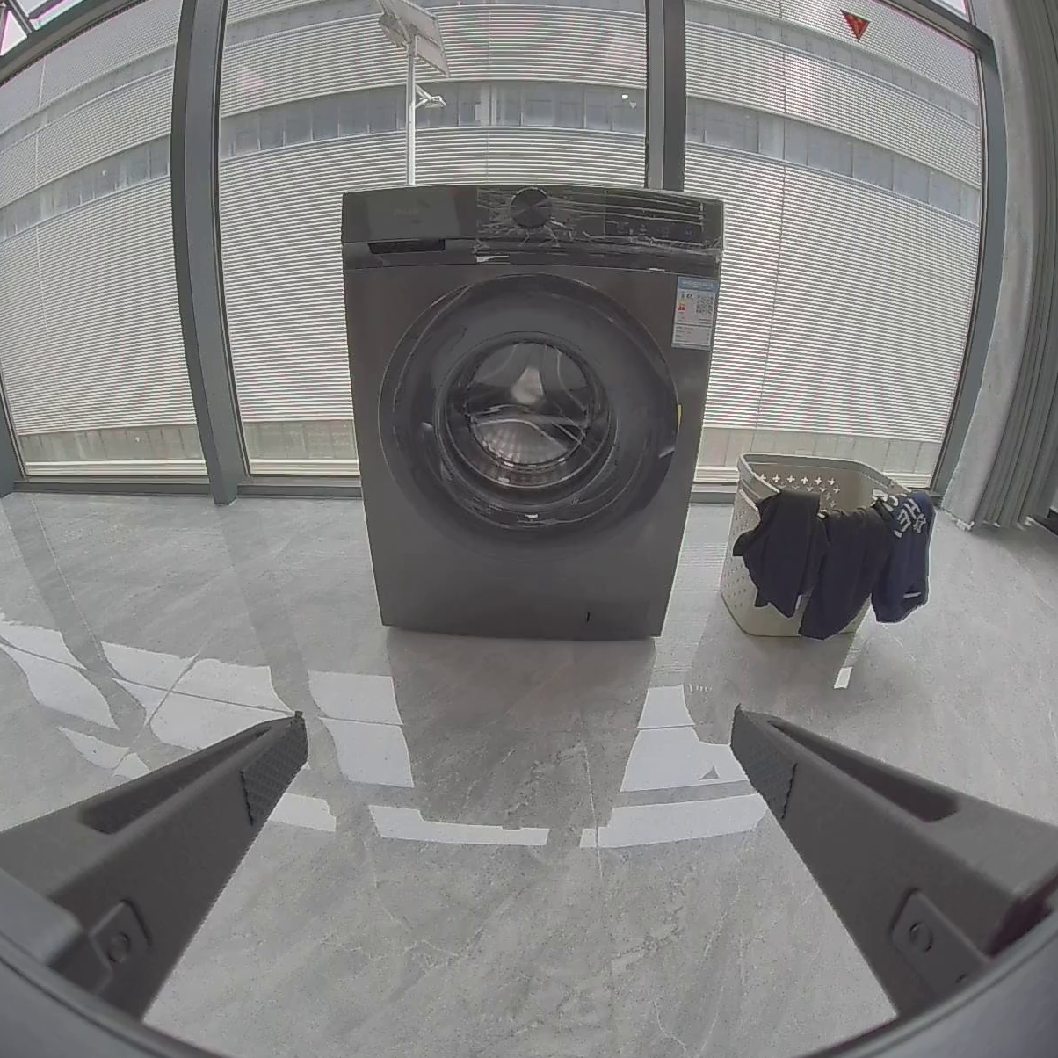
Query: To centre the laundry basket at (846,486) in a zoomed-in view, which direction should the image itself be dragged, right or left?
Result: left
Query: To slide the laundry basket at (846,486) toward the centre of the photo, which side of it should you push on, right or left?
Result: right
